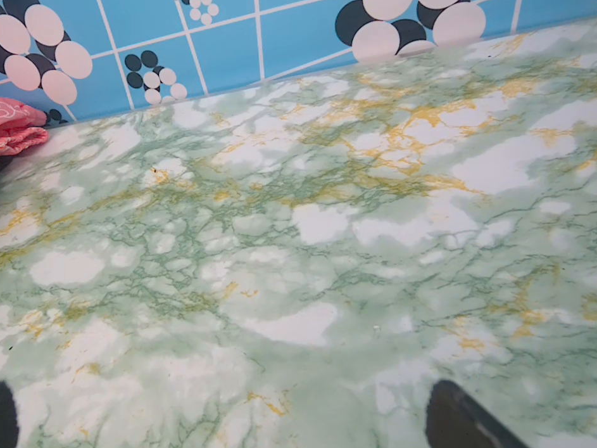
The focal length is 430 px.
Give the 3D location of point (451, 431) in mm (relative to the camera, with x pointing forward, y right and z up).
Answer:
(93, 27, -36)

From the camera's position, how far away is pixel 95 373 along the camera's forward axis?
30.8cm

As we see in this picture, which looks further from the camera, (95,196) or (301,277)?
(95,196)

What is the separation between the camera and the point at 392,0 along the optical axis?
49.3 centimetres

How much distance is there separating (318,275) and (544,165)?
189mm

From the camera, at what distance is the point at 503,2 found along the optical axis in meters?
0.497

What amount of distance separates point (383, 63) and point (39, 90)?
49.4cm

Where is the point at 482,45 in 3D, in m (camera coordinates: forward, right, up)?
(0.476, 0.190, 0.180)

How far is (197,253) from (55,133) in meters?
0.348

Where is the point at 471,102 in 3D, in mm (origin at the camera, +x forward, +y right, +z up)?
(423, 157, 109)

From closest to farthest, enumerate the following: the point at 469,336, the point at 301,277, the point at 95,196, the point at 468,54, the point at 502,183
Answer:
the point at 469,336, the point at 301,277, the point at 502,183, the point at 95,196, the point at 468,54

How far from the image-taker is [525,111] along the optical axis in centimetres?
40.3

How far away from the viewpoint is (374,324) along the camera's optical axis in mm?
302

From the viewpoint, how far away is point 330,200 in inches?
14.77

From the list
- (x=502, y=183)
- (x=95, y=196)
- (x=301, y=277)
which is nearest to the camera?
(x=301, y=277)

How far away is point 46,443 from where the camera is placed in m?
0.282

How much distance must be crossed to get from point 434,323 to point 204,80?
16.34 inches

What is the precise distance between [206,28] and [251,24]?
58mm

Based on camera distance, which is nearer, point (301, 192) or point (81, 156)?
point (301, 192)

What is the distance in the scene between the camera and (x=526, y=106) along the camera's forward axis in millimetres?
405

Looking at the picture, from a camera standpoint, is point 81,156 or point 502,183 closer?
point 502,183

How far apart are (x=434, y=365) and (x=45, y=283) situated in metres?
0.322

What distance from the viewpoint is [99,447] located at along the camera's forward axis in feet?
0.909
